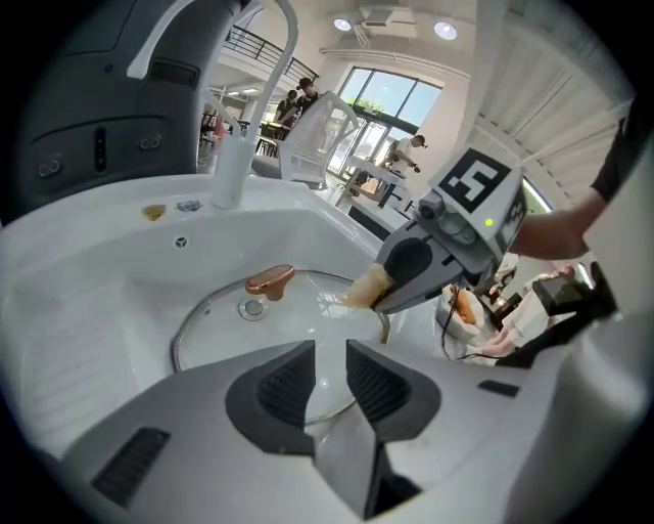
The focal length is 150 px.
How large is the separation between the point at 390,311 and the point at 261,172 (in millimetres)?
972

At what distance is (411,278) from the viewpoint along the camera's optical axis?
14.7 cm

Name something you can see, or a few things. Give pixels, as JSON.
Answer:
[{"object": "glass pot lid", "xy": [297, 320]}]

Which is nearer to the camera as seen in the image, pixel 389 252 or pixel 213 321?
pixel 389 252

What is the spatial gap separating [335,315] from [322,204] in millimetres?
300

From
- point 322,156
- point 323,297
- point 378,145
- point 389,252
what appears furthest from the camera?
point 378,145

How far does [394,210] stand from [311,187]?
68.1 centimetres

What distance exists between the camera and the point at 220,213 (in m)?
0.217

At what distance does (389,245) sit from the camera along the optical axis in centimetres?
18.7

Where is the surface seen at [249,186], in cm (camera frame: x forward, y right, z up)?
(29.9, -16.9, 16.3)

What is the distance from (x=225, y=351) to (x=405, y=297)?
292 millimetres

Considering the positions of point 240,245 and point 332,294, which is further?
point 332,294

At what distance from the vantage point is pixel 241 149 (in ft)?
0.580

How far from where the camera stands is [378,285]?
15.0cm

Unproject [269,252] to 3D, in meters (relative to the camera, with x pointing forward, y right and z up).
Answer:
(0.349, -0.136, 0.019)

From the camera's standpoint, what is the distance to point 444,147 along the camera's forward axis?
2796 mm

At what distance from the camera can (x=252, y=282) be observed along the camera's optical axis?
0.171 meters

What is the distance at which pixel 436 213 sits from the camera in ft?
0.423
